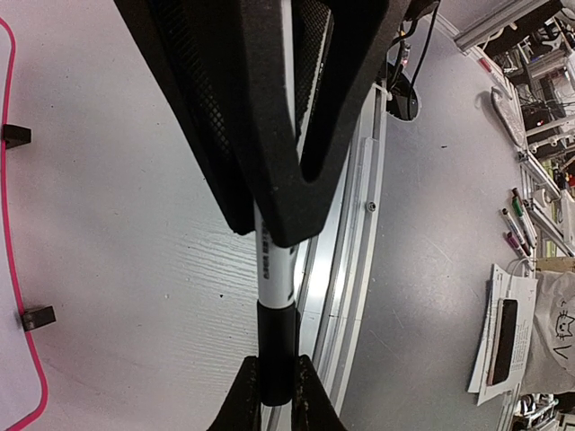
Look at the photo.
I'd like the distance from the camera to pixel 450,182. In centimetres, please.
From where the picture was taken, pixel 450,182 is about 40 centimetres away.

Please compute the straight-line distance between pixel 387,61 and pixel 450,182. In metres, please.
A string stretched from pixel 387,61 to pixel 450,182 would measure 0.20 metres.

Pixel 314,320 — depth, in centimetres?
The camera is separated from pixel 314,320 by 28 centimetres.

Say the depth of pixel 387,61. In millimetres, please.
Pixel 387,61 has a depth from the camera of 390 millimetres.

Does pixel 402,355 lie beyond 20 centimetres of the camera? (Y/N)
Y

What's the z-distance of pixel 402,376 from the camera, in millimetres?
Pixel 402,376 is at a depth of 310 millimetres.

